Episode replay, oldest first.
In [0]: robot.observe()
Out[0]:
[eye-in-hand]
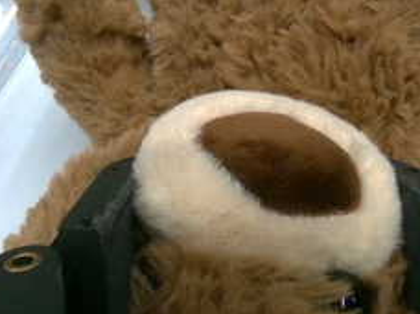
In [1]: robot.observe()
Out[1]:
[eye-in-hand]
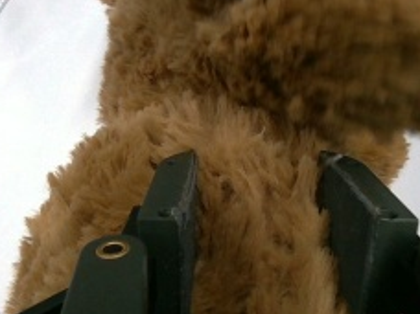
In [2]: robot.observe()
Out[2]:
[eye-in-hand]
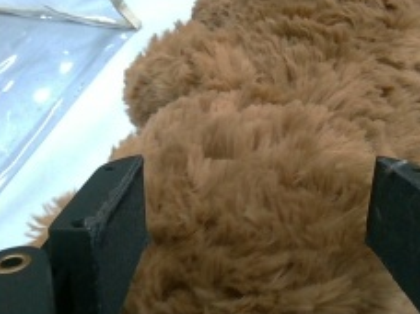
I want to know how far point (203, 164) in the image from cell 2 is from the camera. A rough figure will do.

5 inches

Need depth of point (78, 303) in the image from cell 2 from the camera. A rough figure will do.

3 inches

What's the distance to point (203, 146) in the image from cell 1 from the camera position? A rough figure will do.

4 inches

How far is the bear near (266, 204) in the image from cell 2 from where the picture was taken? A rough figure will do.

4 inches

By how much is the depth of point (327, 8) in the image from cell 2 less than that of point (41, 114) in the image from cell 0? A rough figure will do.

3 inches

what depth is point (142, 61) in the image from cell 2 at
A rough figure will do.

8 inches

